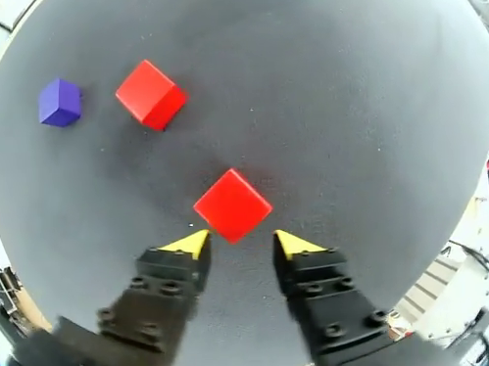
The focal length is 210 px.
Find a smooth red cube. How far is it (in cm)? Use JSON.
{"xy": [230, 206], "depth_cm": 10.2}
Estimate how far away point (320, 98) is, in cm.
13.5
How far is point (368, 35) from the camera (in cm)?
13.8
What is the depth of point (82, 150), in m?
0.135
